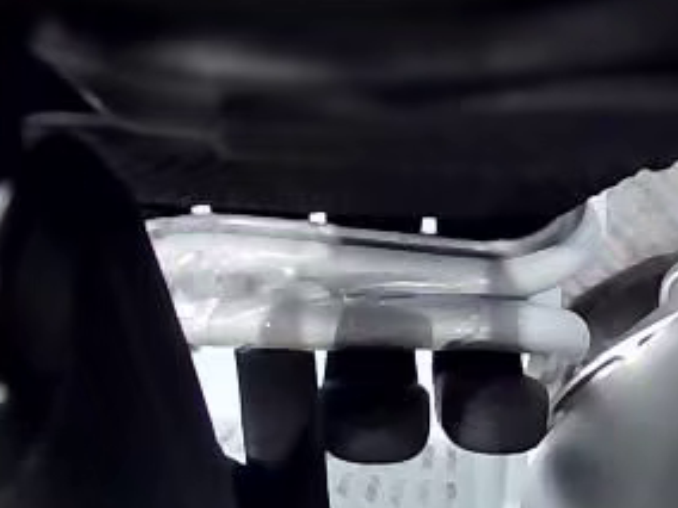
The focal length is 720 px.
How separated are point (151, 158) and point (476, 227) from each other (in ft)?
0.14

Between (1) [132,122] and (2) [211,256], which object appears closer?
(1) [132,122]

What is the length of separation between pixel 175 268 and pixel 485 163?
0.141 feet

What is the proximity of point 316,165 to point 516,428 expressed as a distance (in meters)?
0.06

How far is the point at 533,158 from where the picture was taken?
0.215 feet

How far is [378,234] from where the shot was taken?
9.0 cm

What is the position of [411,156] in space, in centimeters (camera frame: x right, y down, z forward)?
(0.7, -0.9, 6.5)

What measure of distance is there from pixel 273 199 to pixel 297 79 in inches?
0.85

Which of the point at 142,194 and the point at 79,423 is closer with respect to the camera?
the point at 79,423

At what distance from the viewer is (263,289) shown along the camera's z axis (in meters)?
0.09

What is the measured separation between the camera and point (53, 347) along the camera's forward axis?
0.165 feet

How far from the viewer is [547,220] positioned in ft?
0.28

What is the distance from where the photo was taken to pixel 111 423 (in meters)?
0.06

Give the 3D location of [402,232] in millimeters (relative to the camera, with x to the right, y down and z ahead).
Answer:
(8, -3, 90)

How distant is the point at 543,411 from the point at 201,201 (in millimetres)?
62

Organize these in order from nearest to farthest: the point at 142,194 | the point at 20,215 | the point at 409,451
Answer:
the point at 20,215 < the point at 142,194 < the point at 409,451

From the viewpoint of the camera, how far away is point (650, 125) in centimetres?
6.1

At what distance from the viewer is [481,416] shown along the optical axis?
0.338ft

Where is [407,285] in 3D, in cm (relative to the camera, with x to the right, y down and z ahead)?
(0.9, 0.4, 9.3)

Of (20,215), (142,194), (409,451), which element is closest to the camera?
(20,215)

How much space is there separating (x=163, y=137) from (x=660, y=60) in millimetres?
39

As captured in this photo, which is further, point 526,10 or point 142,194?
point 142,194

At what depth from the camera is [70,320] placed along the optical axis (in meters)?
0.05
